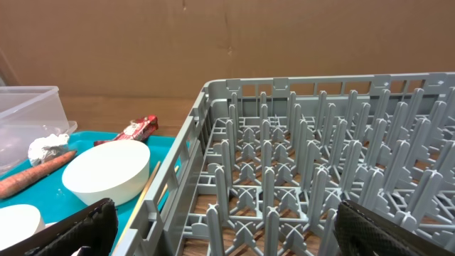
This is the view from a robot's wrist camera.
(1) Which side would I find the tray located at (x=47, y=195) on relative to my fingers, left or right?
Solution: Left for the tray located at (x=47, y=195).
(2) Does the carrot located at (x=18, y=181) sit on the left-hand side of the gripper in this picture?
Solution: Yes
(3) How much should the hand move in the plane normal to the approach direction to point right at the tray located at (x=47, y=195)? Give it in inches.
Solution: To line the gripper up with the tray located at (x=47, y=195) in its own frame, it should move 10.8 in to the left and 6.7 in down.
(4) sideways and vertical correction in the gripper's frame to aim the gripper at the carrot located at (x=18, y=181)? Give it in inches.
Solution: You'd move 12.8 in to the left and 6.1 in down.
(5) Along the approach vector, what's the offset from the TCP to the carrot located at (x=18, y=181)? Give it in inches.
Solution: Estimated 8.4 in.
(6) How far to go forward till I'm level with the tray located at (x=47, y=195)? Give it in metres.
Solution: Close to 0.201 m.
